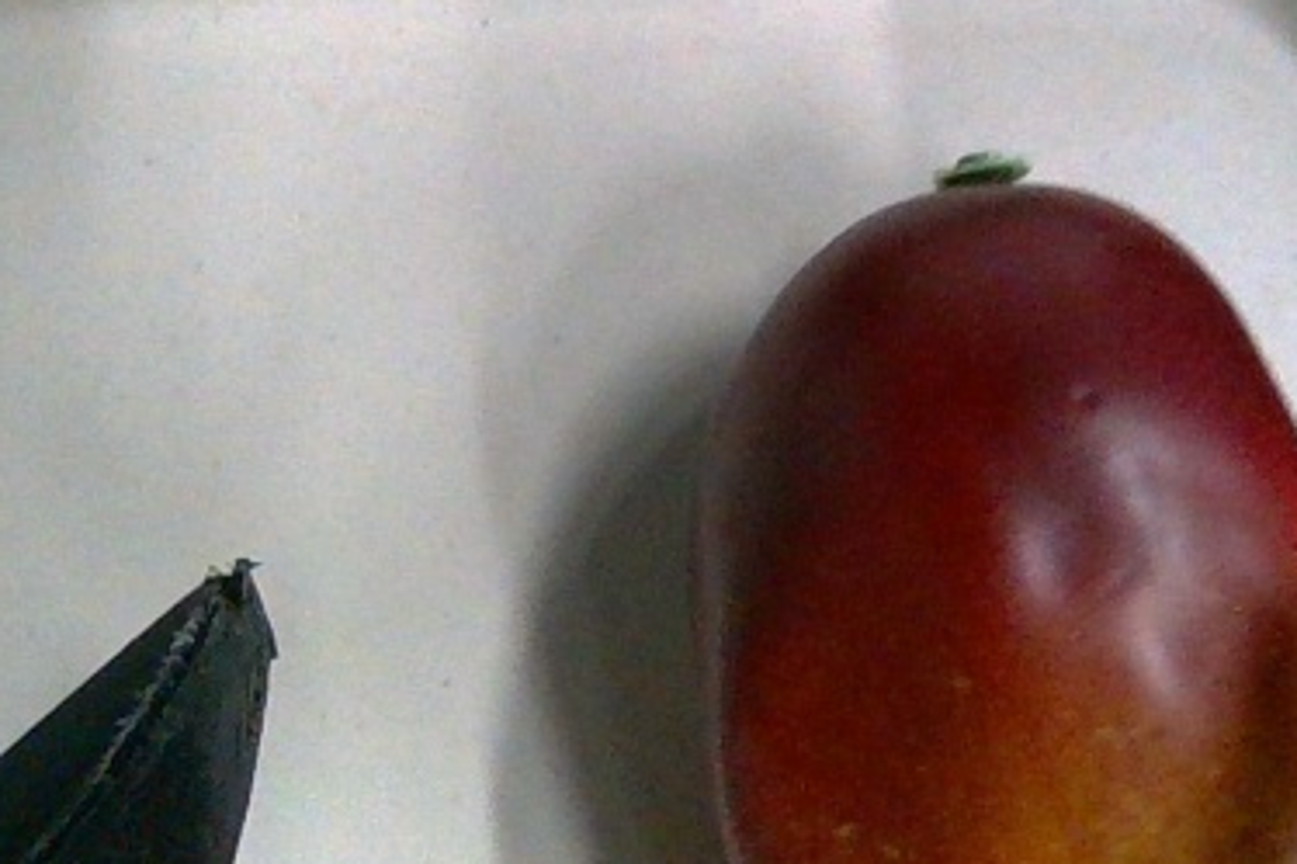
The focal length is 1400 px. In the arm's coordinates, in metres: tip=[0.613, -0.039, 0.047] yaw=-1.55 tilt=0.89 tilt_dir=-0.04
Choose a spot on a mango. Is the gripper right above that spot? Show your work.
Mango: at (1083, 661)
Spot straight below the gripper: (803, 605)
Offset right in the picture ≈ 0.019 m
Offset up in the picture ≈ -0.005 m
Picture right, in the arm's axes = (cos(yaw), sin(yaw)) = (cos(-1.55), sin(-1.55)) = (0.021, -1.000)
Picture up, in the arm's axes = (-sin(yaw), cos(yaw)) = (1.000, 0.021)
Move = offset right × picture right + offset up × picture up = 0.019 × (0.021, -1.000) + (-0.005) × (1.000, 0.021) = (-0.005, -0.019) m
New position = tip + move = (0.613, -0.039) + (-0.005, -0.019) = (0.608, -0.058) m
Length of the move = √((-0.005)² + (-0.019)²) = 0.01965 m
Lined up (within 0.02 m)? 0.01965 < 0.02, so yes
